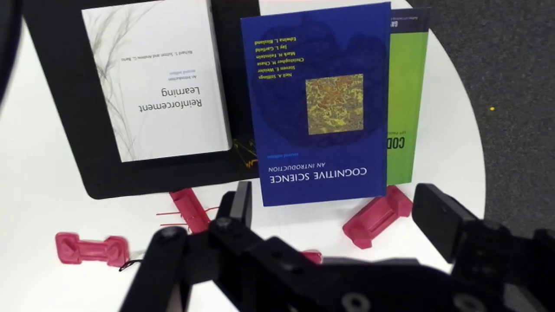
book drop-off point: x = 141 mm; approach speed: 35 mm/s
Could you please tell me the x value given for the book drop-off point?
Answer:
The x value for the book drop-off point is 141 mm.
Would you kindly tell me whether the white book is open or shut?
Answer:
The white book is shut.
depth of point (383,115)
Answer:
404 millimeters
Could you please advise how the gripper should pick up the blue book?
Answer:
Grip it firmly by its edges, keeping it closed
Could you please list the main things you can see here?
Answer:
Books, pinkish-red objects, a black item, a white tabletop, dark carpet and a black gripper
